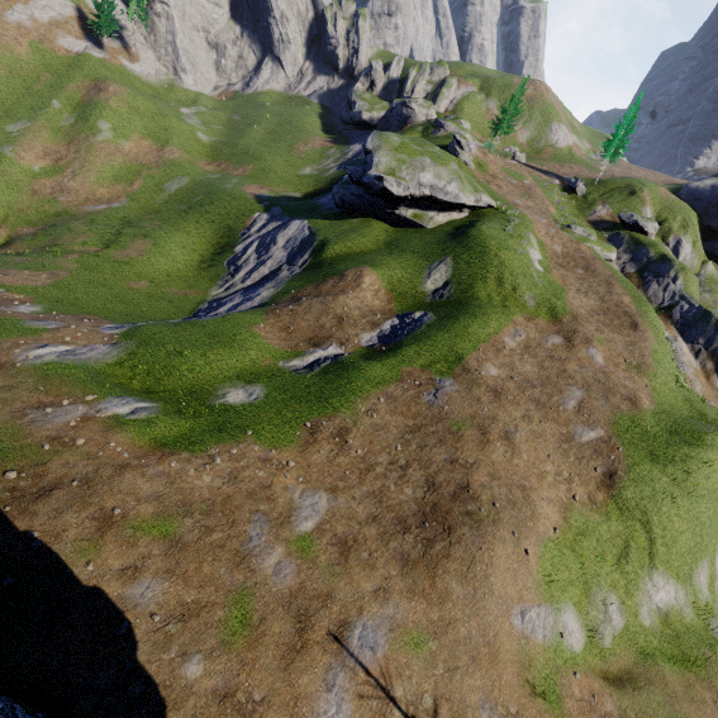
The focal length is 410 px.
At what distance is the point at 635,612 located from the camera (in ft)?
60.0

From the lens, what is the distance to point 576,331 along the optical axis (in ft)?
93.8

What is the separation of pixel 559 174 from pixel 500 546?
186 ft

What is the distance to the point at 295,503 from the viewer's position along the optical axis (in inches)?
654

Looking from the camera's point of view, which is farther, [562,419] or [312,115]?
[312,115]

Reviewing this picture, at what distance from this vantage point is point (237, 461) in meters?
17.5

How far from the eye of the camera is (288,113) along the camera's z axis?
220 feet

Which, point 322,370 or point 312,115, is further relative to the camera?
point 312,115

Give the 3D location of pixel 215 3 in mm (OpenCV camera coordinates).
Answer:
(-24780, -61676, 69756)

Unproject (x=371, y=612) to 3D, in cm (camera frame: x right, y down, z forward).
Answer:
(44, 869, 1401)

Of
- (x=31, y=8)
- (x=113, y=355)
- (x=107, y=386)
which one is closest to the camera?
(x=107, y=386)

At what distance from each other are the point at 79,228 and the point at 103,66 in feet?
112

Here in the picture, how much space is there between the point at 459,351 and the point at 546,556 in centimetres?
1193

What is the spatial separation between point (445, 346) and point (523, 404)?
5.71 m

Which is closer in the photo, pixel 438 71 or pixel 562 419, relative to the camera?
pixel 562 419

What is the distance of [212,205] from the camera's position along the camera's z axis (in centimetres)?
4683

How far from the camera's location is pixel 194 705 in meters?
10.7

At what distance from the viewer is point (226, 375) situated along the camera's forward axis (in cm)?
2321

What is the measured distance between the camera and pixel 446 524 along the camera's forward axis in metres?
16.4

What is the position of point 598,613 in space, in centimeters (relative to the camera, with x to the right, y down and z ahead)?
(1018, 1081, 1725)

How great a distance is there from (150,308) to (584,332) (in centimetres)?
3348

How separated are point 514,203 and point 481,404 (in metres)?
29.1

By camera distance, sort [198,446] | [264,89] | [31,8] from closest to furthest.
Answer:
[198,446]
[31,8]
[264,89]
